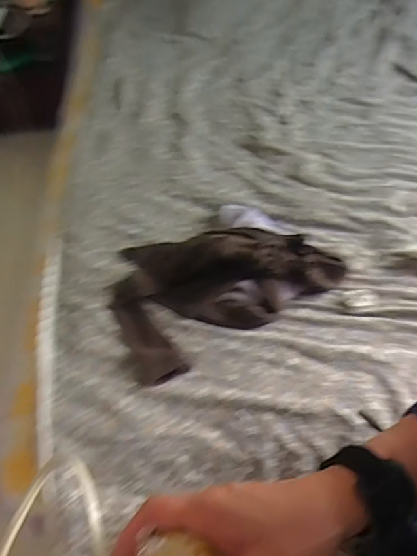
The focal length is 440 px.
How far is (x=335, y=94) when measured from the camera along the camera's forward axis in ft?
4.722

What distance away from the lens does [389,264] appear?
105.9 centimetres

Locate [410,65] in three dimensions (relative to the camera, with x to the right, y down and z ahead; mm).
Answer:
(679, -715, 1515)

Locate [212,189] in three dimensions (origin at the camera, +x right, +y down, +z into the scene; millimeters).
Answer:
(10, -237, 1192)

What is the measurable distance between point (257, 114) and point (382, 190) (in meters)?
0.484

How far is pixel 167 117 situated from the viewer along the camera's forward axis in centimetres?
137.9

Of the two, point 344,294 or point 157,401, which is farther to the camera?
point 344,294

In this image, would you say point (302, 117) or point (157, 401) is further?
point (302, 117)

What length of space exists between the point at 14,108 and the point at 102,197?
1300 mm

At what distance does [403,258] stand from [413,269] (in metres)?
0.036

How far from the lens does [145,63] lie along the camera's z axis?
1.568m

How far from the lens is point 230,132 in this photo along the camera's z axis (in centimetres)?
135.6

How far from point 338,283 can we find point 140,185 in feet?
1.955

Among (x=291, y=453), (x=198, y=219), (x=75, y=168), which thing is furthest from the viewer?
(x=75, y=168)

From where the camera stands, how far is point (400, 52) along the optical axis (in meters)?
1.522

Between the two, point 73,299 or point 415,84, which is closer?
point 73,299

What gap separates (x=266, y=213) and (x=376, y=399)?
53.6 cm

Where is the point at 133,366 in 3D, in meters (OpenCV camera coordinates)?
(-0.147, 0.174, 0.860)

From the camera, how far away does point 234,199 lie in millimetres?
1171

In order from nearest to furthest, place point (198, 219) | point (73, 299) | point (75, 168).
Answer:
point (73, 299)
point (198, 219)
point (75, 168)

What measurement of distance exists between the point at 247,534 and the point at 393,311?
79.3cm

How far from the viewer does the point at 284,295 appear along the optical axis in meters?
0.972

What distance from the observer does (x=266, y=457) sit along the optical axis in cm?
78.8
